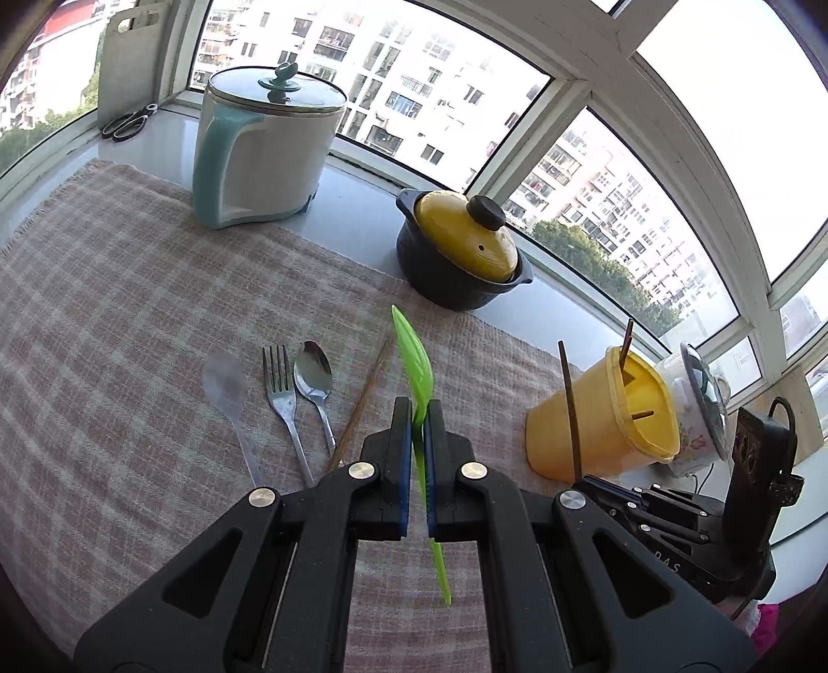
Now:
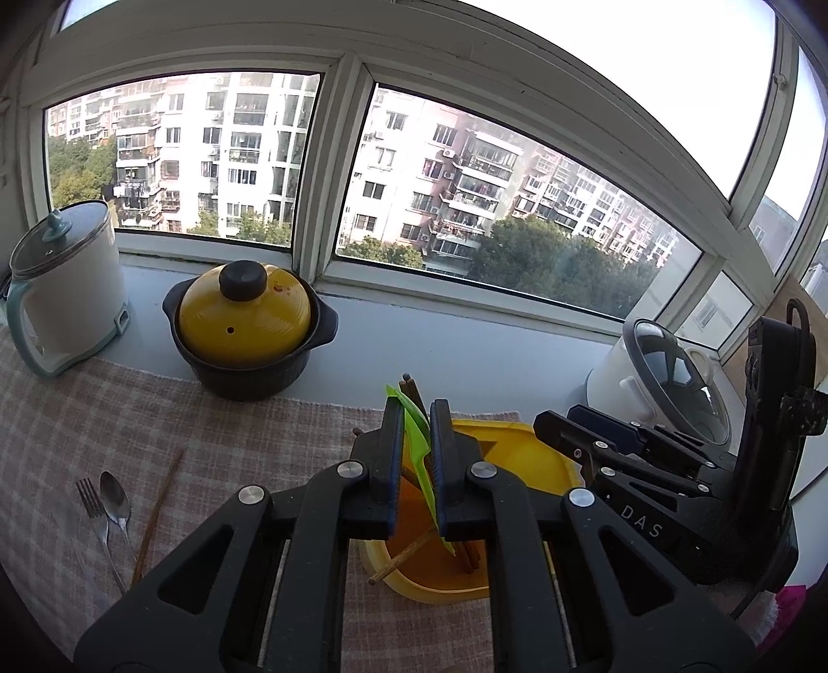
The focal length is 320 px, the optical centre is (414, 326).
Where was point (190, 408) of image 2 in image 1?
[398, 301]
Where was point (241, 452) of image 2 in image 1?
[446, 349]
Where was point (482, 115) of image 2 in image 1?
[642, 161]
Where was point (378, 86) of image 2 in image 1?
[586, 108]
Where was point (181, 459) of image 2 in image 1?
[392, 344]
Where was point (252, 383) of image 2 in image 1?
[476, 295]
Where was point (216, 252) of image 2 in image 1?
[395, 173]
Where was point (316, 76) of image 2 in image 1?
[547, 77]
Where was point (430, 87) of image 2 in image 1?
[621, 128]
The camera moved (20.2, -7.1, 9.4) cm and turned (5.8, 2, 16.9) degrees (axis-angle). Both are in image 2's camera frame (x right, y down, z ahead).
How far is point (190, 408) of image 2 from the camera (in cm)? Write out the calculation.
Match in image 1: (398, 301)
Lens distortion: too large to triangulate
Depth by eye ≈ 26.8 cm
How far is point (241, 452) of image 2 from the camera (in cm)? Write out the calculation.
Match in image 1: (446, 349)
Lens distortion: too large to triangulate
Depth by eye ≈ 26.0 cm
